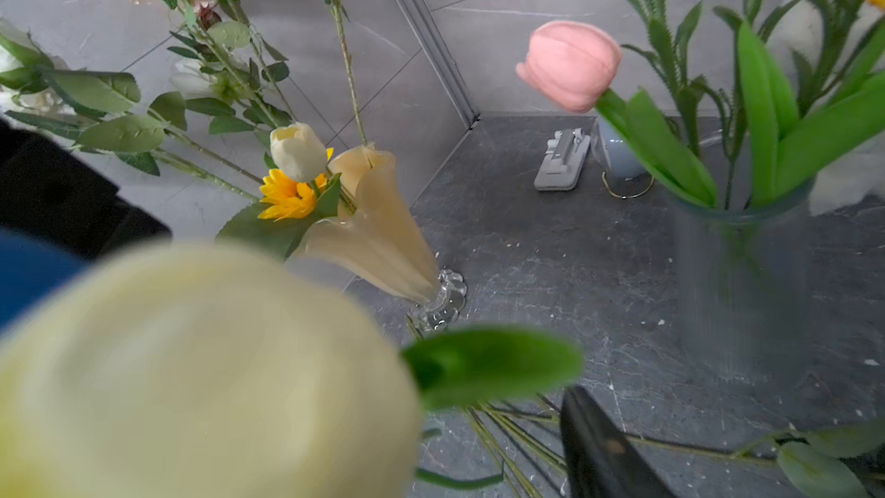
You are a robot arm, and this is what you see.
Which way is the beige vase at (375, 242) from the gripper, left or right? left
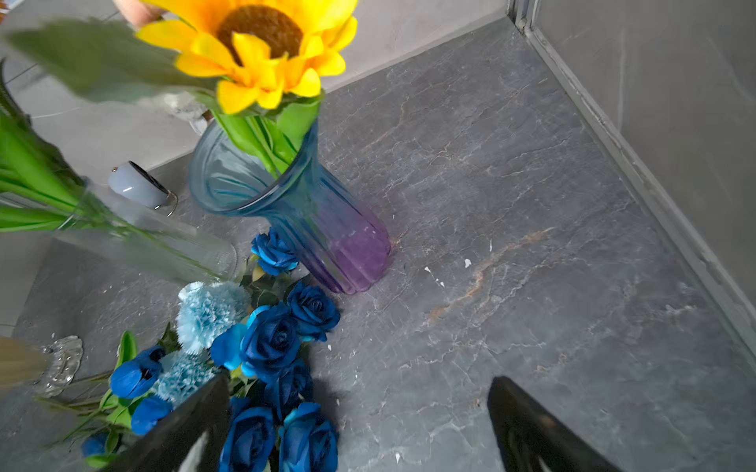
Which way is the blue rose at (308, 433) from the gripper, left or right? left
